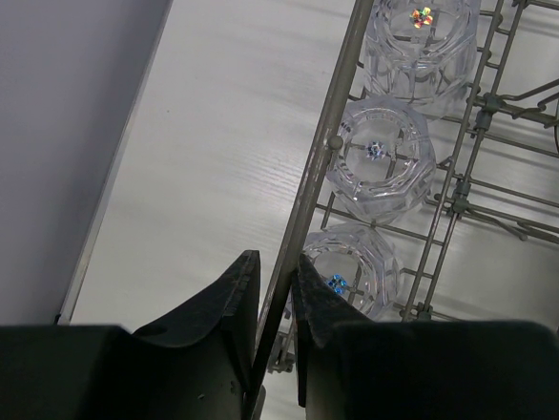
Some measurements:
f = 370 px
### Depth reading at the point at x=438, y=165?
0.325 m

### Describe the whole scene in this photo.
A black gripper reaches in from the bottom edge over a grey wire rack. Clear, faceted glasses or cups stand in a row in the rack, each with a small shiny, colourful spot in the middle. A pale, flat surface lies beneath, with a plain grey area along the left side.

### Now find how far the point at x=294, y=270 is from the point at x=209, y=126.
0.289 m

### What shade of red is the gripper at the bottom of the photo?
The gripper isn't red; it is black.

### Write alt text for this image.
A black gripper at the edge of a grey wire rack holding a row of clear, faceted vessels.

### Check whether the distance from the camera to the point at x=209, y=126 is below 0.2 m. (yes/no)
no

### How far away does the point at x=307, y=322 sit from the point where this was shot?
0.078 m

